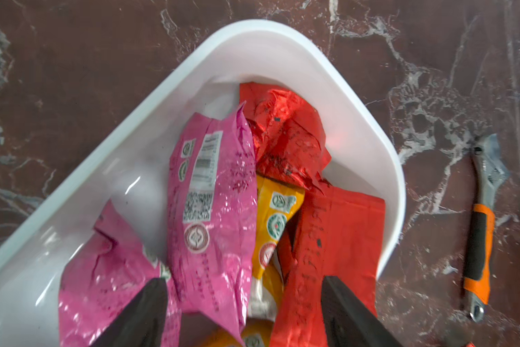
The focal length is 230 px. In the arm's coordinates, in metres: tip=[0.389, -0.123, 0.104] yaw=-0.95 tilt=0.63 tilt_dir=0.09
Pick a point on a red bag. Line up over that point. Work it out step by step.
Red bag: pixel (293, 157)
Where the gripper would land: (222, 257)
Gap right in the image ≈ 0.048 m
Gap up in the image ≈ 0.053 m
Image right, in the arm's axes = (cos(yaw), sin(yaw)) = (cos(-0.95), sin(-0.95)) = (0.582, -0.813)
Image up, in the arm's axes = (-sin(yaw), cos(yaw)) = (0.813, 0.582)
Move = gap right · image right + gap up · image up = 0.048 · (0.582, -0.813) + 0.053 · (0.813, 0.582) = (0.071, -0.008) m
Target = tip + move = (0.389, -0.123) + (0.071, -0.008) = (0.460, -0.131) m
Distance to move = √(0.071² + (-0.008)²) = 0.071 m
Lined up before the move (within 0.02 m)? 0.071 ≥ 0.02, so no
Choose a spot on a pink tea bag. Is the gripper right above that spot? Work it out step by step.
Pink tea bag: pixel (213, 201)
Where the gripper would land: (222, 257)
Gap right in the image ≈ -0.005 m
Gap up in the image ≈ 0.028 m
Image right, in the arm's axes = (cos(yaw), sin(yaw)) = (cos(-0.95), sin(-0.95)) = (0.582, -0.813)
Image up, in the arm's axes = (-sin(yaw), cos(yaw)) = (0.813, 0.582)
Move = gap right · image right + gap up · image up = -0.005 · (0.582, -0.813) + 0.028 · (0.813, 0.582) = (0.020, 0.020) m
Target = tip + move = (0.389, -0.123) + (0.020, 0.020) = (0.409, -0.103) m
Distance to move = √(0.020² + 0.020²) = 0.028 m
Lined up (within 0.02 m)? 0.028 ≥ 0.02, so no
